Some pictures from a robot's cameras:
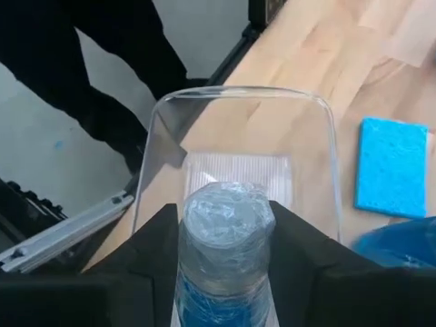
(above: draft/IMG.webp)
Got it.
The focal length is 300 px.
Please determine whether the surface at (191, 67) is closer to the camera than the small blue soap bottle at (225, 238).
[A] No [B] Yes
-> A
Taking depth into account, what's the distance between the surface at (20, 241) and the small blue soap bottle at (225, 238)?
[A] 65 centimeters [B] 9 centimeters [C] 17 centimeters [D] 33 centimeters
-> D
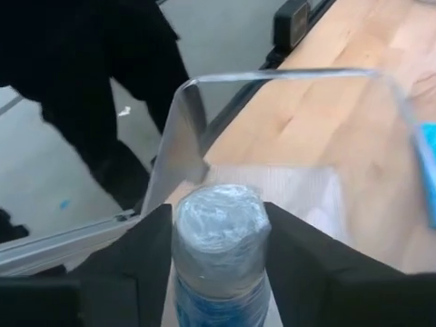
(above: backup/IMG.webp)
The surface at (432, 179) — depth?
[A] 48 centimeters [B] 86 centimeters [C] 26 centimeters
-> C
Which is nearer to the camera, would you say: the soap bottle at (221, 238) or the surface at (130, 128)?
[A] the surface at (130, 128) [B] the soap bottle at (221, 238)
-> B
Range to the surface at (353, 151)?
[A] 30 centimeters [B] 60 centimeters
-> A
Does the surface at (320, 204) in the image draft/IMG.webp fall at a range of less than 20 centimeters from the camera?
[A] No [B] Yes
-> A
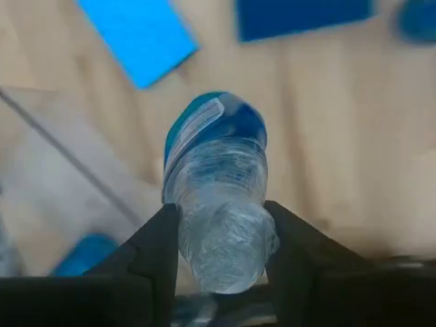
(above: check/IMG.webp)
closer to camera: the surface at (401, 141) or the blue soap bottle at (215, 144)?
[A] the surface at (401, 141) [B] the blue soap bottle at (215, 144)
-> B
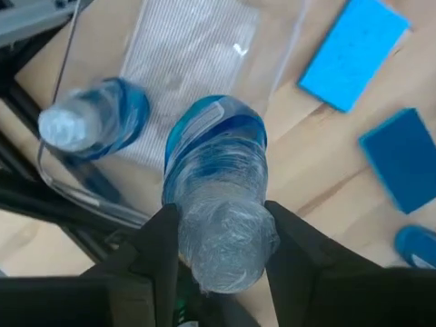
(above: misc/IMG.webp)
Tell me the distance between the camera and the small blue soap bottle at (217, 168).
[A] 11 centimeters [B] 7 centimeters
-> A
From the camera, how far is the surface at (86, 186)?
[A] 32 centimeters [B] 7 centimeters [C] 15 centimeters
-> A
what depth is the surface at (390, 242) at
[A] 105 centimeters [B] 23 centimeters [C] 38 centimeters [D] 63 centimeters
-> C
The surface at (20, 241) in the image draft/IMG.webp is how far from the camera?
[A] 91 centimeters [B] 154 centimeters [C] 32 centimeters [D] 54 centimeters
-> C
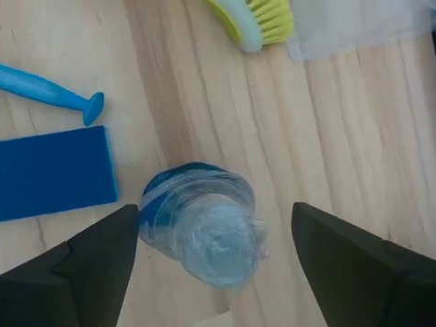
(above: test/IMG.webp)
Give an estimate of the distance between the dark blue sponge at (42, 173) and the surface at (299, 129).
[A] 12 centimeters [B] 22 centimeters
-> B
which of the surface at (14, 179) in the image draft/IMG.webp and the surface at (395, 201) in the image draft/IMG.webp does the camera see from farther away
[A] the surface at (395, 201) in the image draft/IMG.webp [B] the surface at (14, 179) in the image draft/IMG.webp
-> B
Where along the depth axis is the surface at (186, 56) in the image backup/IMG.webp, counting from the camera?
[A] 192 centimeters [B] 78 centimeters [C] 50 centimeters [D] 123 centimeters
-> A
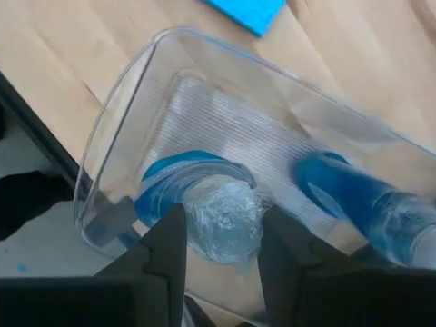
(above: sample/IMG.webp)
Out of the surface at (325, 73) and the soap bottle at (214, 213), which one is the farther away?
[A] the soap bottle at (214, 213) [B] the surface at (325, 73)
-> B
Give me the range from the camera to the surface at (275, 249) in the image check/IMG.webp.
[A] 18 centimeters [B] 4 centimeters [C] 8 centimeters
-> C
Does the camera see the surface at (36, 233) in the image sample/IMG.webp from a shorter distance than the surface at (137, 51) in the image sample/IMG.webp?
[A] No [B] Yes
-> A
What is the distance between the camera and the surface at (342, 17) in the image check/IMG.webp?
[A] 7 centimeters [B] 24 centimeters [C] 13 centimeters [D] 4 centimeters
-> B
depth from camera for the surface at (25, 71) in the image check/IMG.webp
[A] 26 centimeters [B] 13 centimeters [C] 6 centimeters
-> A
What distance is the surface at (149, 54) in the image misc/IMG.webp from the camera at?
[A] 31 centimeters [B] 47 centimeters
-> A
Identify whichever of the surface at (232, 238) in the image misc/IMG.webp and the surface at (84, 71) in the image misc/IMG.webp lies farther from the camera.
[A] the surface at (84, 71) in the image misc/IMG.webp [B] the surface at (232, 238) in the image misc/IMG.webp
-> A
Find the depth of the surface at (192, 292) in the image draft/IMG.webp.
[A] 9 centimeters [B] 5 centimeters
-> A
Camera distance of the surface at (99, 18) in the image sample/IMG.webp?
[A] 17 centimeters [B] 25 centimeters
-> B
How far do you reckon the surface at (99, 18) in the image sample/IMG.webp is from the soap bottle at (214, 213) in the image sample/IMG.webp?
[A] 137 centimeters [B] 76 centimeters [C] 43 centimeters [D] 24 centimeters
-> D
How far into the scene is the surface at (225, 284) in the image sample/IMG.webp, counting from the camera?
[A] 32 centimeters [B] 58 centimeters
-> A
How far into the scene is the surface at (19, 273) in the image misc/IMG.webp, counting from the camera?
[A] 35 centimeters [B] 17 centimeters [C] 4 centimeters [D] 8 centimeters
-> A
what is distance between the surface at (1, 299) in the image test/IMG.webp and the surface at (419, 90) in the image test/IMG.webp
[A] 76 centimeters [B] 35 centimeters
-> B
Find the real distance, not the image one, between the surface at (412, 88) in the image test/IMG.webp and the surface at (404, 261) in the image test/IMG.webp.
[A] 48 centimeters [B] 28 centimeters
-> B
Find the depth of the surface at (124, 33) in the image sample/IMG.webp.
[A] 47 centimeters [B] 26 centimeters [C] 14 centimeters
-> B
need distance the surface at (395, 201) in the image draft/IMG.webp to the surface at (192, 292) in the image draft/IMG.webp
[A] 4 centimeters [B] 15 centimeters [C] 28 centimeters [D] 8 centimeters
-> C
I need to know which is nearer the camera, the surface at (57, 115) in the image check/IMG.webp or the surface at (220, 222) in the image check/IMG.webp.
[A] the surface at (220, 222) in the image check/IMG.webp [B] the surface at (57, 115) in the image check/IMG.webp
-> A
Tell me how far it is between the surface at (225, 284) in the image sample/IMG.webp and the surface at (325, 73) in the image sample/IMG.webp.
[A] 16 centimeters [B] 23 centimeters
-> B
